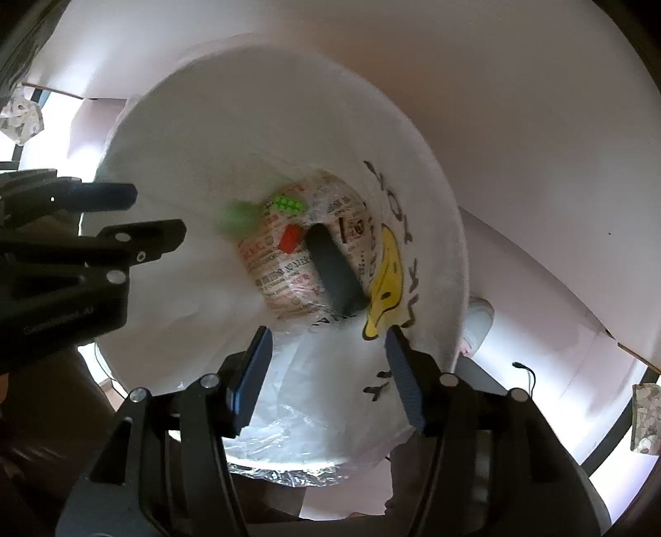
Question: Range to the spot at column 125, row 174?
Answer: 12.5 centimetres.

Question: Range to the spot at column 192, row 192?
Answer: 20.8 centimetres.

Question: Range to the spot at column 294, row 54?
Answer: 7.9 centimetres.

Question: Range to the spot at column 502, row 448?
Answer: 4.9 centimetres.

